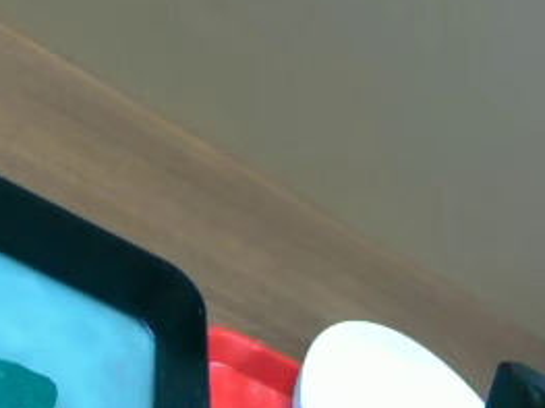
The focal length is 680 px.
### Looking at this photo, what's the depth of the spot at pixel (382, 204)?
68.9 centimetres

### need distance the spot at pixel (382, 204) to the spot at pixel (481, 375)
17.6 centimetres

### depth check: the spot at pixel (338, 336) vs the spot at pixel (369, 92), which is farther
the spot at pixel (369, 92)

